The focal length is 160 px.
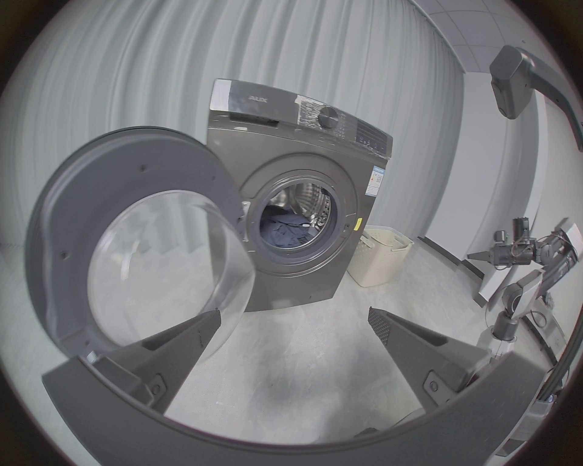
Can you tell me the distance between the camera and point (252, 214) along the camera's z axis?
45.7 cm

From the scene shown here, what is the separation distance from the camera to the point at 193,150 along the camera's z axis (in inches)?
7.52

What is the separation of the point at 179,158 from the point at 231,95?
236mm

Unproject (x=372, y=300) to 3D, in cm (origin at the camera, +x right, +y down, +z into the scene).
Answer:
(51.8, 42.8, 87.4)

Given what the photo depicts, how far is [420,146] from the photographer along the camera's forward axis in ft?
3.85

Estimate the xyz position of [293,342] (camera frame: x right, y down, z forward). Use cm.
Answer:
(1.3, 47.3, 59.0)

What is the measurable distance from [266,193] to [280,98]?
0.25 metres

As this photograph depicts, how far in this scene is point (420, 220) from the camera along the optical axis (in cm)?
179.9

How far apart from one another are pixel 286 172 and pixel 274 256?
29.3 centimetres

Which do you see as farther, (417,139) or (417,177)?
(417,177)

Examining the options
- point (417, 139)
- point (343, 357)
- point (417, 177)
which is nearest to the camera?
point (343, 357)

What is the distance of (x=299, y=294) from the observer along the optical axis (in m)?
0.71

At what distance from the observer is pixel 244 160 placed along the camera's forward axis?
370 mm

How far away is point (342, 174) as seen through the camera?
1.572ft

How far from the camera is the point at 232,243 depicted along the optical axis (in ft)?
1.02

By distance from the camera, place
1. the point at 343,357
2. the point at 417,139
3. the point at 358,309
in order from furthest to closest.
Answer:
the point at 417,139 > the point at 358,309 > the point at 343,357

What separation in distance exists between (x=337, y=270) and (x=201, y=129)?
1006 millimetres

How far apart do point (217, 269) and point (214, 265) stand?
19 millimetres

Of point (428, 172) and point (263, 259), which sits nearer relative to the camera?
point (263, 259)

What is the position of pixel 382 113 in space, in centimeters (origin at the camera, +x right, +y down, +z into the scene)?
(69.9, -90.3, 90.6)

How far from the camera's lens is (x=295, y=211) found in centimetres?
82.7

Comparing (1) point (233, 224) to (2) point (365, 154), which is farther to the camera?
(2) point (365, 154)

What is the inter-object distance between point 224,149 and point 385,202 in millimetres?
1522
